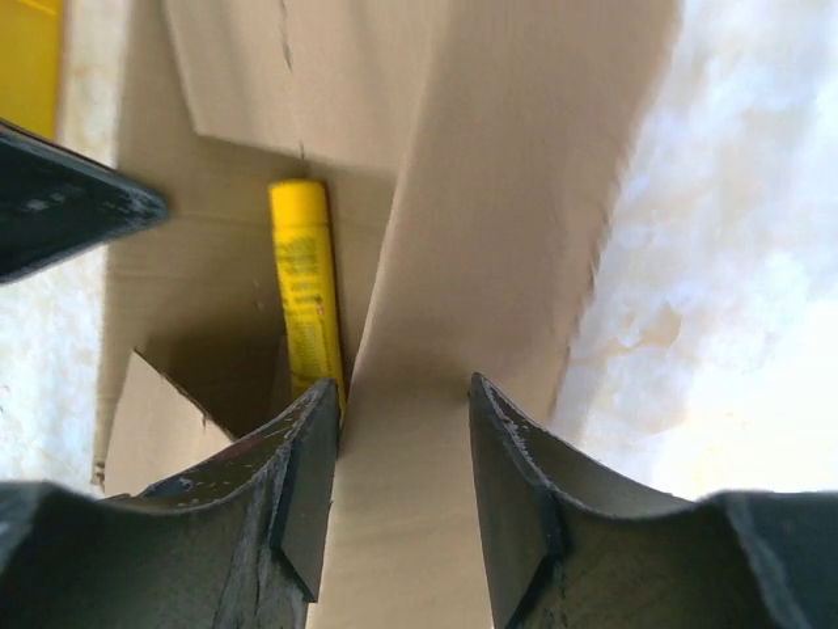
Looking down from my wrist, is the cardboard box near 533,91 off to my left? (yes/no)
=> no
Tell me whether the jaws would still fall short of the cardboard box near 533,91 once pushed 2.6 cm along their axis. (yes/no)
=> yes
